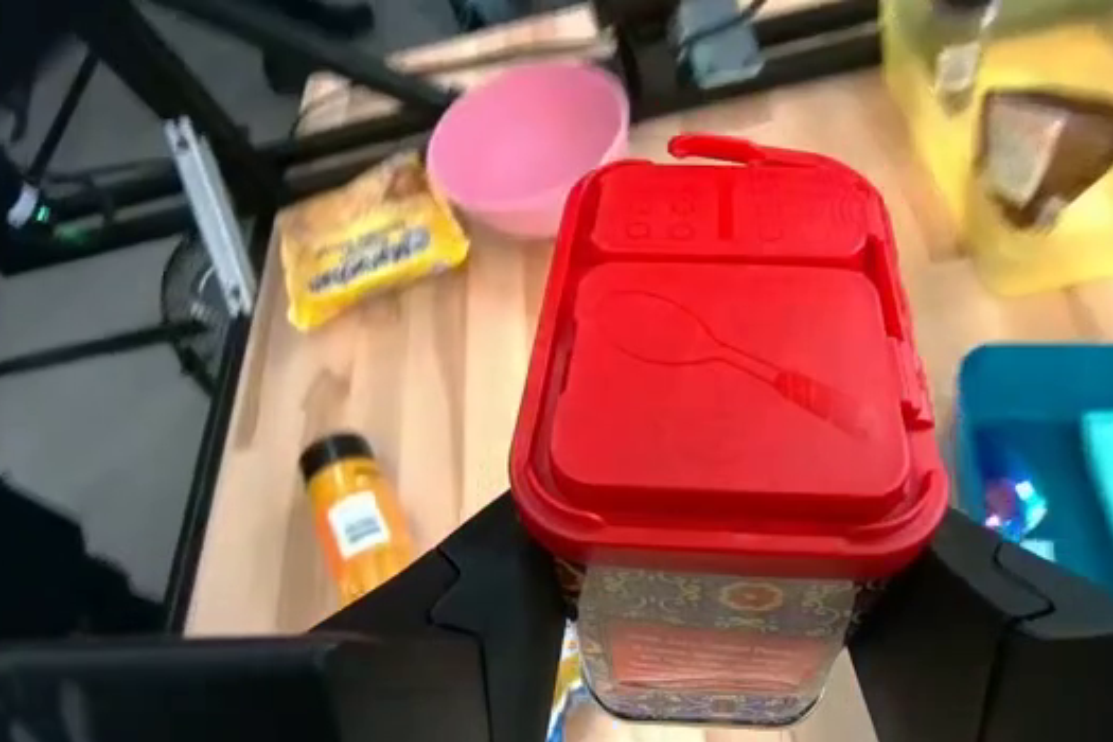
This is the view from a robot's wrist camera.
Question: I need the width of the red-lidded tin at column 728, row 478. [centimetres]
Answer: 4.8 centimetres

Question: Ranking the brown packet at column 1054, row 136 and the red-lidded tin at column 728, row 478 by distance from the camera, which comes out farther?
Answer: The brown packet

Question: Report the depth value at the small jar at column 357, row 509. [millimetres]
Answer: 402 millimetres

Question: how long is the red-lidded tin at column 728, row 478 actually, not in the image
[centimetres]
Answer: 9.2 centimetres

